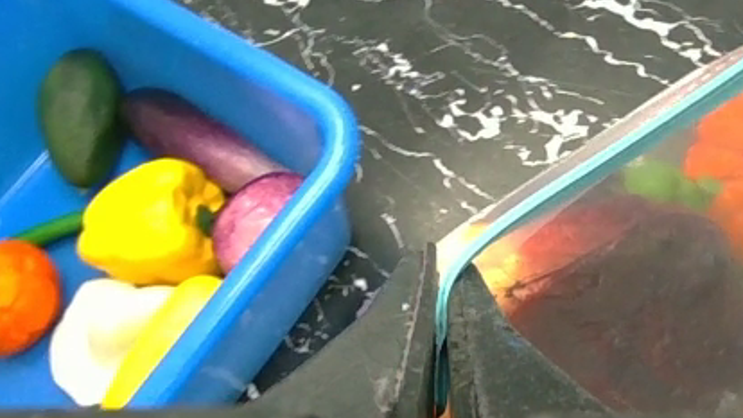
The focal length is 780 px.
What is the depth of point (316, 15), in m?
0.587
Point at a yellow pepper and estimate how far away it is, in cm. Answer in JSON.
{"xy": [144, 237], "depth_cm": 44.8}
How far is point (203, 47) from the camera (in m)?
0.428
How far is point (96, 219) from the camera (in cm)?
46.8
